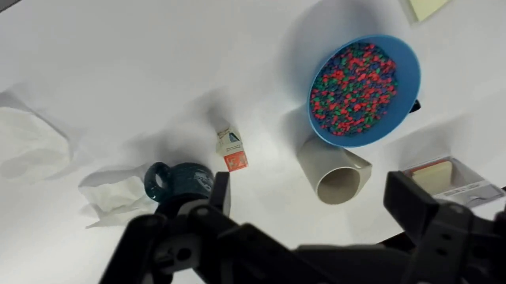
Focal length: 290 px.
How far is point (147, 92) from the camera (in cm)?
43.8
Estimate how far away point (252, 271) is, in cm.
8.2
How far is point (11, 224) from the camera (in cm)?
51.8
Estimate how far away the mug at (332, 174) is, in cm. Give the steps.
True size ≈ 12.4 cm
Edge pixels: (297, 154), (360, 190)
Size in pixels = √((360 − 297)² + (190 − 154)²) = 73 px
Depth = focal length × true size ÷ size in pixels = 290 × 12.4 ÷ 73 = 49.3 cm
